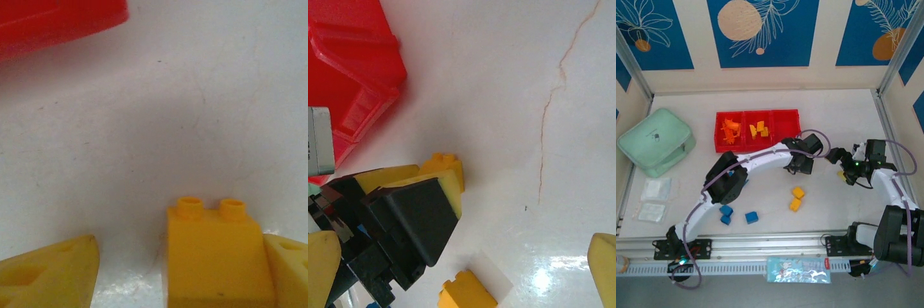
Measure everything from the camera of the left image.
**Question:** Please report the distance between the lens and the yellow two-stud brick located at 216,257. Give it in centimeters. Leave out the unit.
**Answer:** 7.8

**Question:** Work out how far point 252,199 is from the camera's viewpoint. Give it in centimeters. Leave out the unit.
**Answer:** 9.9

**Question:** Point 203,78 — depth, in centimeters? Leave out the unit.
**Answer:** 9.3

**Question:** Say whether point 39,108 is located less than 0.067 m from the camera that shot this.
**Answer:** no

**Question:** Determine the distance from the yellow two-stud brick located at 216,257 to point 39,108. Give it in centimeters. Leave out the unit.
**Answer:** 8.0

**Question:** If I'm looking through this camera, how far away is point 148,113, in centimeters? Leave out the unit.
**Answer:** 9.5

